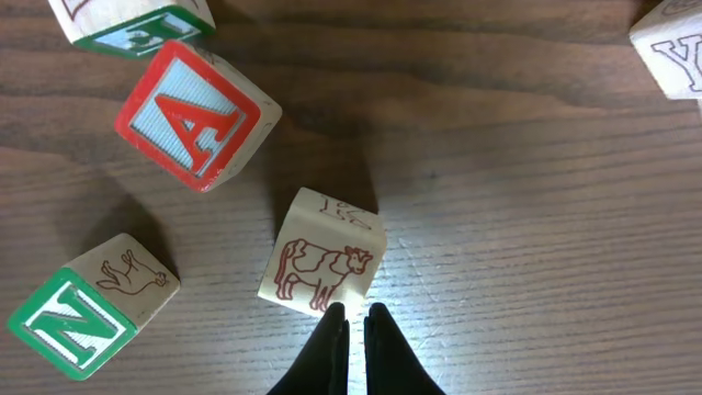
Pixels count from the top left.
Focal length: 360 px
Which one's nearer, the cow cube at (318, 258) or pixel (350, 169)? The cow cube at (318, 258)
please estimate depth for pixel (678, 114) Around 4.9 inches
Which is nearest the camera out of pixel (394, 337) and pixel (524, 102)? Pixel (394, 337)
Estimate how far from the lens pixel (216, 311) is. Around 5.5 inches
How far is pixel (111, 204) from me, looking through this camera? Around 5.0 inches
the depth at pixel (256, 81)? Around 4.7 inches
